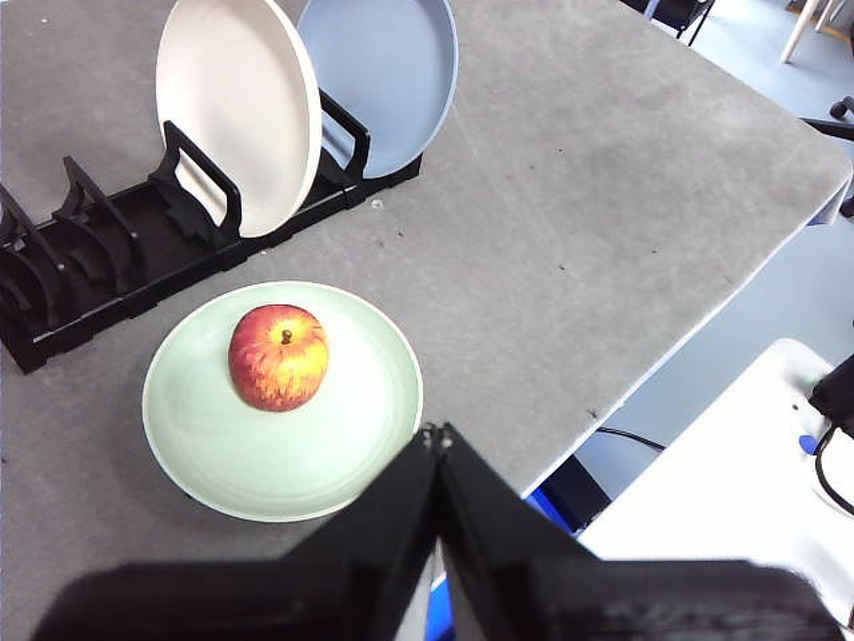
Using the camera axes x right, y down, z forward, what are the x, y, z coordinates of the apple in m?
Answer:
[-0.113, 0.021, 0.427]
